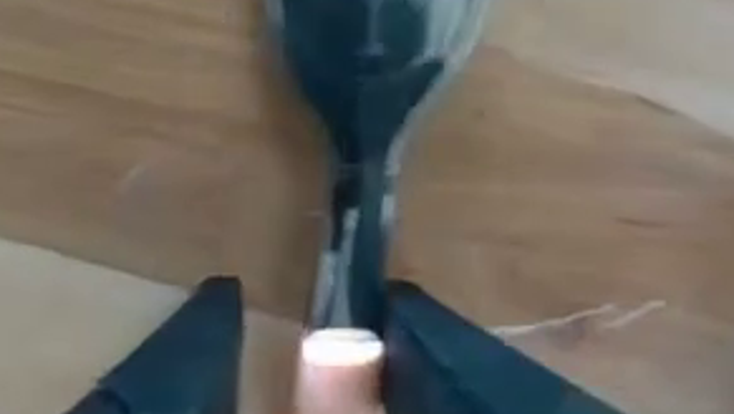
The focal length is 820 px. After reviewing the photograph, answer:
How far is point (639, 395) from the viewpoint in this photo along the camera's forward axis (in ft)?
0.414

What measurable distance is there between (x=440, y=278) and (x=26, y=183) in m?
0.053

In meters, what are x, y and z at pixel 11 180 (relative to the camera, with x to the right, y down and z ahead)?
(-0.041, -0.003, 0.090)

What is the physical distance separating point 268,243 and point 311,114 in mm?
18

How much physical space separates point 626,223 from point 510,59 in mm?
29

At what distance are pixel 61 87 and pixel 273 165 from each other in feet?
0.084

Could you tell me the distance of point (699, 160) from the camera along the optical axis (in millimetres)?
106

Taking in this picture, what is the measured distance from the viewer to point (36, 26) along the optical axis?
8.1 centimetres

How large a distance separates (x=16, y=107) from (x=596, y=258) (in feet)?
0.243

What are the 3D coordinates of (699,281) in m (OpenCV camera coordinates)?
(0.043, 0.010, 0.116)

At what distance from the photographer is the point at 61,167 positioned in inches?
3.55

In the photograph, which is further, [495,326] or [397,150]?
[495,326]

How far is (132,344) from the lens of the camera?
4.16 inches

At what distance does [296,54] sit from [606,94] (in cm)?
3.7

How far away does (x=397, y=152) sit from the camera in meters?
0.094

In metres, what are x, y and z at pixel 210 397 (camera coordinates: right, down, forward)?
(-0.014, 0.017, 0.073)

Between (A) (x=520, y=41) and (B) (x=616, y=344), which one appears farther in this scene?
(B) (x=616, y=344)

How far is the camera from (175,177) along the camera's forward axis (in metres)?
0.094

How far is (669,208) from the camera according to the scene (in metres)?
0.109

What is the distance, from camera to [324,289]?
102 mm

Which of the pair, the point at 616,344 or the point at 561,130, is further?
the point at 616,344
